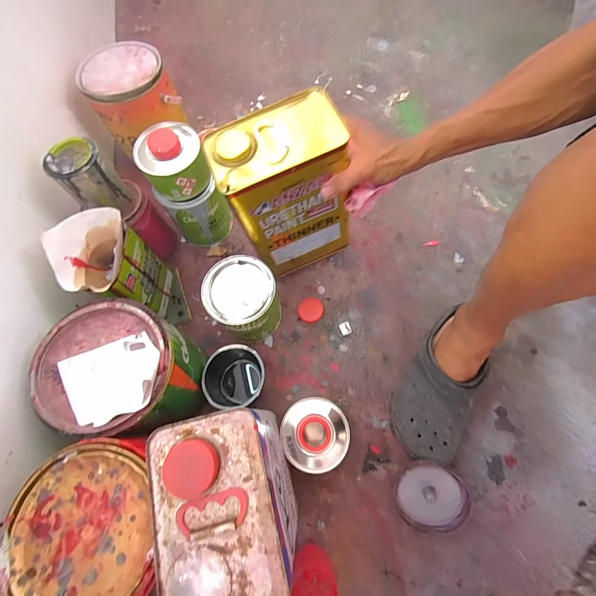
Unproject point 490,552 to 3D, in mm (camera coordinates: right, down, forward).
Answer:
(282, 374, 473)

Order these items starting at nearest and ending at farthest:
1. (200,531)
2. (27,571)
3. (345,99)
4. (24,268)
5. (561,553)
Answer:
(200,531) < (27,571) < (24,268) < (561,553) < (345,99)

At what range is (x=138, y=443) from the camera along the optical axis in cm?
35.3

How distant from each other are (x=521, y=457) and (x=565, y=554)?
13.3 centimetres

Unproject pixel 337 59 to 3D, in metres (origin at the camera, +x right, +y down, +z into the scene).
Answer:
(0.102, -0.606, 0.817)

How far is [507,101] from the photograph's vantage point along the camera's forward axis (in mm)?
362

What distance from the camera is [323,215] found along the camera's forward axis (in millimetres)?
480

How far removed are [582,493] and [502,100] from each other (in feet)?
1.886

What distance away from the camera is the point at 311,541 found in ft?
1.553

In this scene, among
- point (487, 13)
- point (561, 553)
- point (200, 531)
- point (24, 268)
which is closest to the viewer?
point (200, 531)

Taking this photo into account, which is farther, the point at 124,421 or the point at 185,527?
the point at 124,421

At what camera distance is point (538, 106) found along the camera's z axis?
35.4cm

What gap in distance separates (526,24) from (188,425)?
1.220 metres

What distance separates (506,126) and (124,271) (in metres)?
0.523

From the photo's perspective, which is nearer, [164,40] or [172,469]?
[172,469]

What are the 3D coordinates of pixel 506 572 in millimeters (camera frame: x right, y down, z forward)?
(302, 398, 466)

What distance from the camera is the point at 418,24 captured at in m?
0.840

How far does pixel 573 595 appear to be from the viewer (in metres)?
0.385

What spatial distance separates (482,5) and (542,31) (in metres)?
0.172

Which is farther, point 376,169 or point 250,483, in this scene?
point 376,169

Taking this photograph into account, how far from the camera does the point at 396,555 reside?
0.475 meters

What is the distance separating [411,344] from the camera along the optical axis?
571 millimetres

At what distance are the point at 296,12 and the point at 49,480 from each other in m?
1.133
